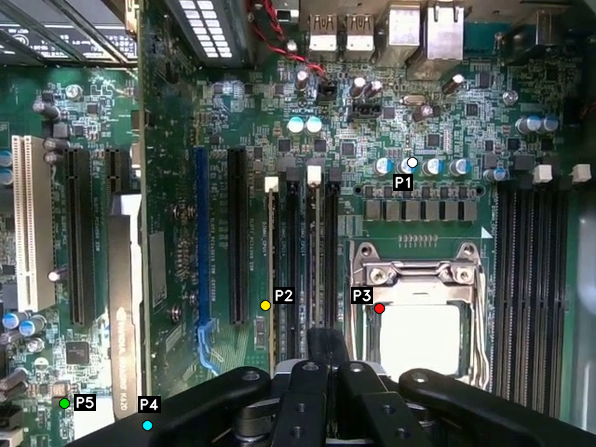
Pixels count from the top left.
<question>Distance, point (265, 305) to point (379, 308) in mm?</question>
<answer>roughly 61 mm</answer>
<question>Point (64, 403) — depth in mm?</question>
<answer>roughly 195 mm</answer>
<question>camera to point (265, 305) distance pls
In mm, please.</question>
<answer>roughly 197 mm</answer>
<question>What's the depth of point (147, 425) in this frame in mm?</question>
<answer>roughly 80 mm</answer>
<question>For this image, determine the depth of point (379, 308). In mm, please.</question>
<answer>roughly 192 mm</answer>
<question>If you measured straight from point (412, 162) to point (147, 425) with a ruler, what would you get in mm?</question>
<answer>roughly 162 mm</answer>
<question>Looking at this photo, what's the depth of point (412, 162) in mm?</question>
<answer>roughly 188 mm</answer>
